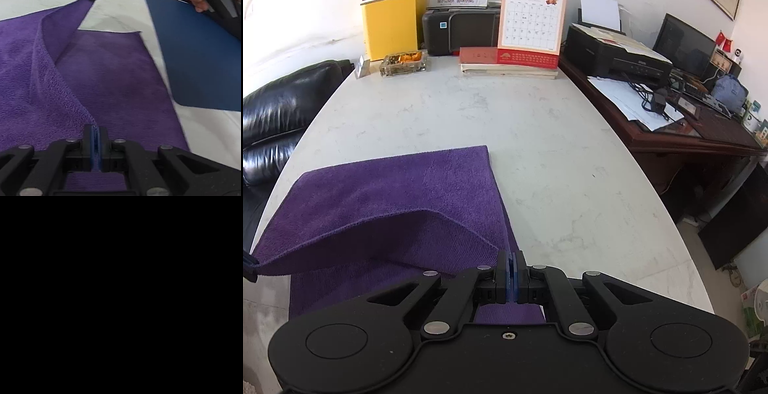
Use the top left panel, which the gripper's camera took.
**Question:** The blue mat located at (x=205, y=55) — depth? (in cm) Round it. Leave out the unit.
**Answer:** 43

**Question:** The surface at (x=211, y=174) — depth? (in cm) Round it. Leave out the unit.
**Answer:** 7

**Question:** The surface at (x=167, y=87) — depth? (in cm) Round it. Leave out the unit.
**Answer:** 34

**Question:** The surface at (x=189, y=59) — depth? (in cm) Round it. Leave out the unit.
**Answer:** 40

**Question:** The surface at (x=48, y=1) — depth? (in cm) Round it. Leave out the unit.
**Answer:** 39

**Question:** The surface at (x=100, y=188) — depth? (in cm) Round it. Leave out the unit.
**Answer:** 22

